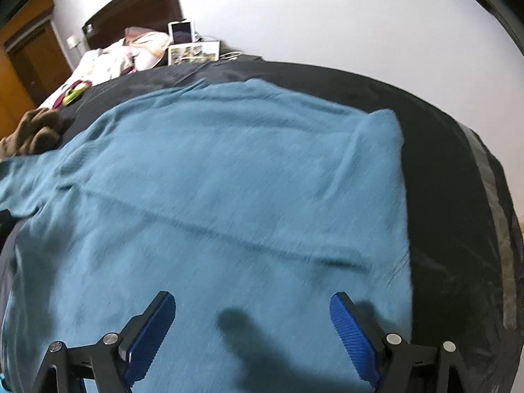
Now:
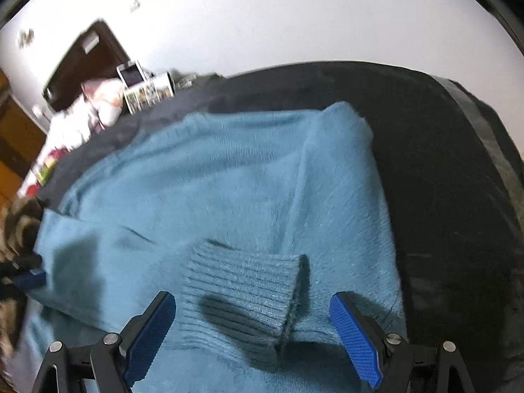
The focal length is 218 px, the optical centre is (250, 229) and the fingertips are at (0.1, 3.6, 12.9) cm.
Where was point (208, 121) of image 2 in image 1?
[271, 89]
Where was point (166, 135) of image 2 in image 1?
[226, 87]
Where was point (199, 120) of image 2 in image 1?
[262, 85]
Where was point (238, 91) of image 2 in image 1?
[293, 76]
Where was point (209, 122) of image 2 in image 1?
[271, 90]
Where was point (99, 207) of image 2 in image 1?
[139, 130]
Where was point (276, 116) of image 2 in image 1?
[330, 105]
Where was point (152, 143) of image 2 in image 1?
[210, 90]
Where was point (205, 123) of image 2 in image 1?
[268, 90]
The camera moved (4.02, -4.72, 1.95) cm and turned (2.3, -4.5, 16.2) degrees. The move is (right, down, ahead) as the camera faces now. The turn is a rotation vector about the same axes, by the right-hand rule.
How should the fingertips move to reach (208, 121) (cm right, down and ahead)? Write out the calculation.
In image 1: (271, 89)
Lens distortion: noticeable, but triangulation still works here
Corrected for the turn = (271, 89) rotated by (-2.3, 4.5, -16.2) degrees = (249, 98)
Shift in x = 249 - 208 = 41 px
Pixels from centre = 249 - 250 = -1 px
Depth = (focal length × move right - pixels from centre × move ahead) / shift = (218 × 4.02 - (-1) × 1.95) / 41 = (876.36 - (-1.95)) / 41 = 878.31 / 41 = 21.4 cm
Right of the camera ≈ -4.6 cm
Down from the camera ≈ -11.9 cm
From the fingertips = (right, down, depth) - fingertips = (-4.6, -11.9, 21.4) - (0.1, 3.6, 12.9) = (-4.7, -15.5, 8.5) cm
Is that point where the fingertips would close? no
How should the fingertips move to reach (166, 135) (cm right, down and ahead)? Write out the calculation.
In image 1: (226, 87)
Lens distortion: noticeable, but triangulation still works here
Corrected for the turn = (226, 87) rotated by (-2.3, 4.5, -16.2) degrees = (207, 110)
Shift in x = 207 - 166 = 41 px
Pixels from centre = 207 - 250 = -43 px
Depth = (focal length × move right - pixels from centre × move ahead) / shift = (218 × 4.02 - (-43) × 1.95) / 41 = (876.36 - (-83.85)) / 41 = 960.21 / 41 = 23.4 cm
Right of the camera ≈ -10.4 cm
Down from the camera ≈ -11.6 cm
From the fingertips = (right, down, depth) - fingertips = (-10.4, -11.6, 23.4) - (0.1, 3.6, 12.9) = (-10.5, -15.2, 10.5) cm
Is that point where the fingertips would close? no
